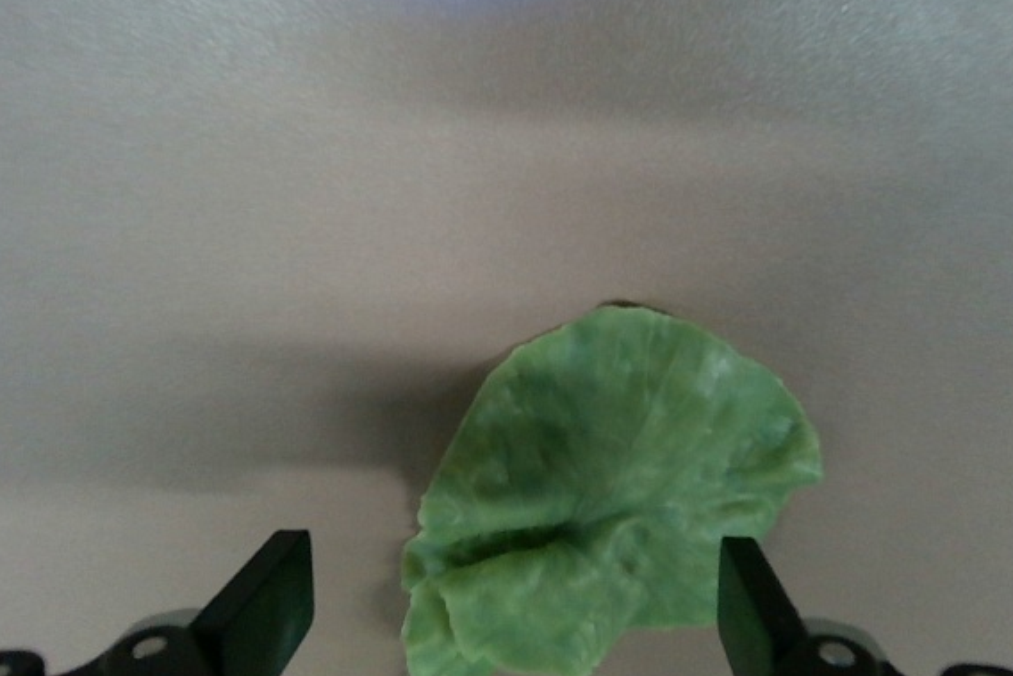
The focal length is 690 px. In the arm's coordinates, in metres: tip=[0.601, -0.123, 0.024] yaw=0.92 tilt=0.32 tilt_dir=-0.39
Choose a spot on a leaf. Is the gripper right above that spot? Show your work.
Leaf: pixel (609, 480)
Spot straight below the gripper: (514, 507)
Gap right in the picture ≈ 0.025 m
Gap up in the picture ≈ 0.007 m
Picture right, in the arm's axes = (cos(yaw), sin(yaw)) = (cos(0.92), sin(0.92)) = (0.606, 0.796)
Picture up, in the arm's axes = (-sin(yaw), cos(yaw)) = (-0.796, 0.606)
Move = gap right × picture right + gap up × picture up = 0.025 × (0.606, 0.796) + 0.007 × (-0.796, 0.606) = (0.010, 0.024) m
New position = tip + move = (0.601, -0.123) + (0.010, 0.024) = (0.611, -0.099) m
Distance to move = √(0.010² + 0.024²) = 0.026 m
Lined up (within 0.02 m)? 0.026 ≥ 0.02, so no
